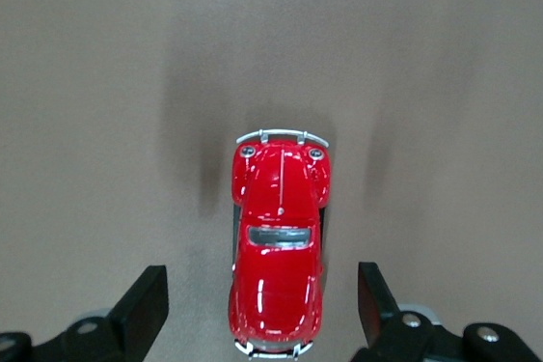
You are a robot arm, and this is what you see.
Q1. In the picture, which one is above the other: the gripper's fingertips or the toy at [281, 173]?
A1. the toy at [281, 173]

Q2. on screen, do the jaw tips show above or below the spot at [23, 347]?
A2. above

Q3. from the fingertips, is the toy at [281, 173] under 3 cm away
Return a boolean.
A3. false

